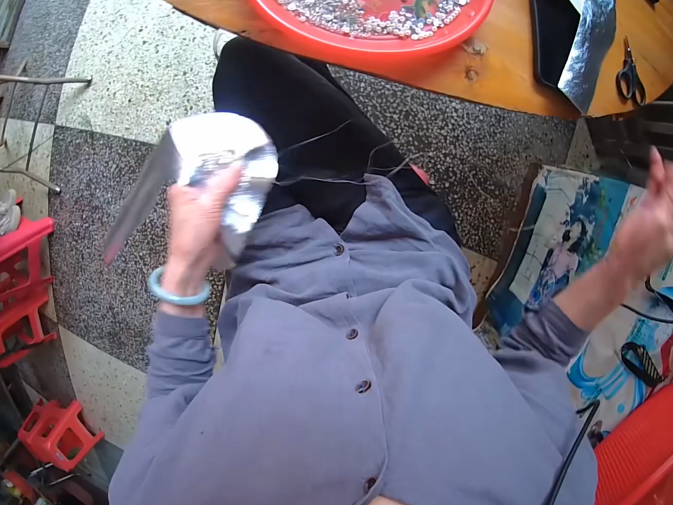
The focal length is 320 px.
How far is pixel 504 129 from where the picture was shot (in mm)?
876

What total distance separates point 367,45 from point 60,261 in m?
1.658

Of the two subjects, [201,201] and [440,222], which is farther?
[440,222]

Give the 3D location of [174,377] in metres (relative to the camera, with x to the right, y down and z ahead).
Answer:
(-0.181, 0.140, 0.301)

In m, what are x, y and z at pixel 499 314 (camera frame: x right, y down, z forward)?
(0.488, 0.177, 0.843)

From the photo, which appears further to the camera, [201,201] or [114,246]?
[114,246]

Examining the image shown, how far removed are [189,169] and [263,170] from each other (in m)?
0.079

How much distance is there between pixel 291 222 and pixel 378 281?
137mm

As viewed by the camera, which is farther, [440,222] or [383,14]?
[440,222]

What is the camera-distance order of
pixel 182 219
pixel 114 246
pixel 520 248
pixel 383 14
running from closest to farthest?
pixel 383 14 → pixel 182 219 → pixel 114 246 → pixel 520 248

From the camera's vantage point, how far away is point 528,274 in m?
0.796

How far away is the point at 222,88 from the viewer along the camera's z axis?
0.355m

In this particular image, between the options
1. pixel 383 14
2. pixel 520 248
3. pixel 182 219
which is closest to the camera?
pixel 383 14

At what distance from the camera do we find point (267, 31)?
224 millimetres

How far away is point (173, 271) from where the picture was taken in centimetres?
28.3

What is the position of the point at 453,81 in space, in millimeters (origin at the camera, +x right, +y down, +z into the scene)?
(108, -155, 242)

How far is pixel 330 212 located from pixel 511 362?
0.287m

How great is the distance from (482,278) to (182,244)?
1015 millimetres

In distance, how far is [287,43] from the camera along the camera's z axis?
23.2 centimetres

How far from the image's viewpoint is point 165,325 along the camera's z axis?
0.988 ft

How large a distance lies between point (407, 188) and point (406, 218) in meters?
0.053

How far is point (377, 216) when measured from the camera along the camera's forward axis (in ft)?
1.133

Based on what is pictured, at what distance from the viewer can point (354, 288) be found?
338mm
